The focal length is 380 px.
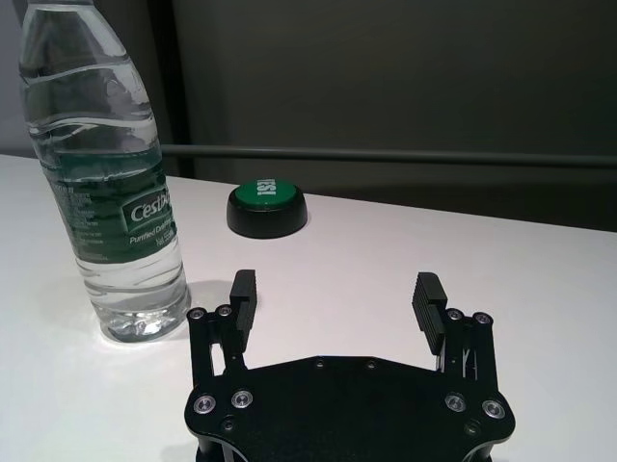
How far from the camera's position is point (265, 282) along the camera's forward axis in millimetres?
320

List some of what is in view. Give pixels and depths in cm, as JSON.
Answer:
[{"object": "bottle", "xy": [111, 184], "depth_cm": 20.2}]

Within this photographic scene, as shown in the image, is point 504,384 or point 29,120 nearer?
point 29,120

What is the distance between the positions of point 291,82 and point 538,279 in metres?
0.69

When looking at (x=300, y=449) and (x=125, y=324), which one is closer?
(x=300, y=449)

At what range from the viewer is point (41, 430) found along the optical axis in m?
0.21

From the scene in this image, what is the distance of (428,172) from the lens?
0.92m

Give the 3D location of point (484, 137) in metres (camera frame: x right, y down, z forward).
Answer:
(0.391, -0.221, 0.851)

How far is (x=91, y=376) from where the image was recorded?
23.6cm

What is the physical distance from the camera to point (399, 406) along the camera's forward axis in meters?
0.10

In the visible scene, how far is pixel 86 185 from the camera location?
199 millimetres

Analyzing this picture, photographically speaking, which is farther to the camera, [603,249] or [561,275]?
[603,249]

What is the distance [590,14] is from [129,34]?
2.958ft

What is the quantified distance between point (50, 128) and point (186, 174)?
87.1cm

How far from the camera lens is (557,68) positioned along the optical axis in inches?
29.92

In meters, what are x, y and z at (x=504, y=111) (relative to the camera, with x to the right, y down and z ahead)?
(0.420, -0.269, 0.817)

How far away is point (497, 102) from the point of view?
0.81m

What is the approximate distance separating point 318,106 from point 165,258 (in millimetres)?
708
